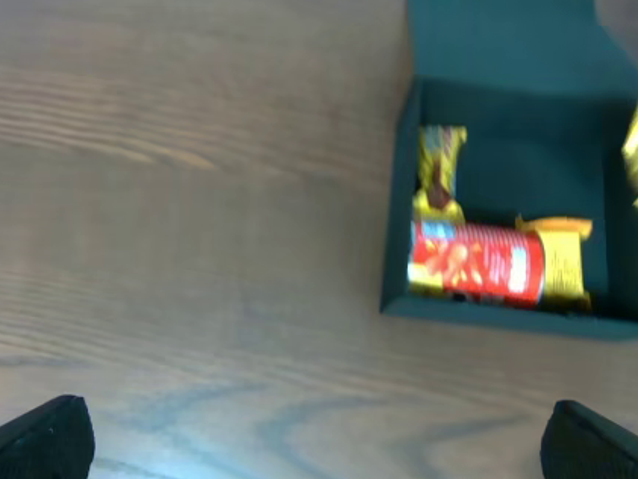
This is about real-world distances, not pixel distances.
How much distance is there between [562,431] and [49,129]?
0.484m

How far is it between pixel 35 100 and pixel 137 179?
130 mm

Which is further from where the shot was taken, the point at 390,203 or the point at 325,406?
the point at 390,203

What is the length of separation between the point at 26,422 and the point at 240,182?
37.3cm

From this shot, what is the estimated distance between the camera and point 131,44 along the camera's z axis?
48.1 centimetres

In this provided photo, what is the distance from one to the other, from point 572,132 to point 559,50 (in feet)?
0.246

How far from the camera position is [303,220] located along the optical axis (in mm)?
434

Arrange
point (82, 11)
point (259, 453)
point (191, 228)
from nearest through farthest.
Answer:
point (259, 453)
point (191, 228)
point (82, 11)

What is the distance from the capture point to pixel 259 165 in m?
0.448

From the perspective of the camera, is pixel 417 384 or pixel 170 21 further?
pixel 170 21

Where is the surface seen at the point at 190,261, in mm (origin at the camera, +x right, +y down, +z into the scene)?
(-109, 19, 417)

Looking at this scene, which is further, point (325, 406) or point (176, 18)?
point (176, 18)

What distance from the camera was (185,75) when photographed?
474 mm

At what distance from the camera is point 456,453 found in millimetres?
379

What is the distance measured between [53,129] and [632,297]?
1.700 feet

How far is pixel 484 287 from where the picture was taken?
14.06 inches

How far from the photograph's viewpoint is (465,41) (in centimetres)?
43.8

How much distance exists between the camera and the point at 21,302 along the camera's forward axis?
15.75 inches

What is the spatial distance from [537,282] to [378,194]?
155 millimetres

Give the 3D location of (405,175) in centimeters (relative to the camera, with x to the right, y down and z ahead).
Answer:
(6.9, -5.1, 39.4)

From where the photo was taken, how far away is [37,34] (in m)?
0.481

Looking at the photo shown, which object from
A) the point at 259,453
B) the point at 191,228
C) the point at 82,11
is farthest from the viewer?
the point at 82,11

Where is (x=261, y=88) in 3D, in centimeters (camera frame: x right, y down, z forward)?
(-5.5, -14.4, 47.3)
